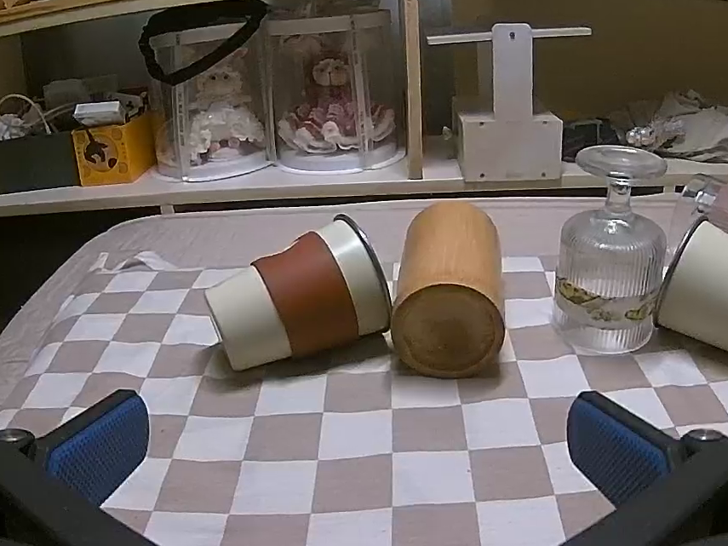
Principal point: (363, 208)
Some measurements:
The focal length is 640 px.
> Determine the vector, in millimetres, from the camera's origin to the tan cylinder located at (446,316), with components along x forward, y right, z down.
364, 50, 41
